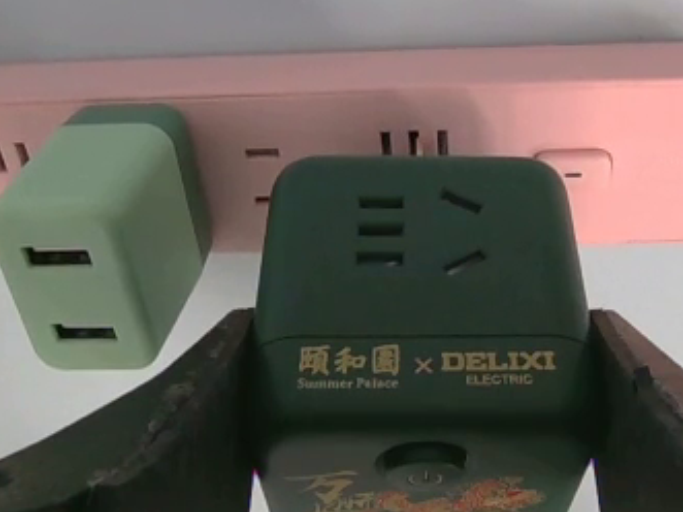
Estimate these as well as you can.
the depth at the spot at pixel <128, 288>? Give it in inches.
6.8 in
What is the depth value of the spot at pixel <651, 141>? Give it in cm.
18.4 cm
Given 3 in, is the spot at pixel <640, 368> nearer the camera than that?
No
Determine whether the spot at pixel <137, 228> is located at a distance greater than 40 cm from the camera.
No
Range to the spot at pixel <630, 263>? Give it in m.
0.230 m
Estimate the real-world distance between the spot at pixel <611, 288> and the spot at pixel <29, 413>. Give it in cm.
20.2 cm
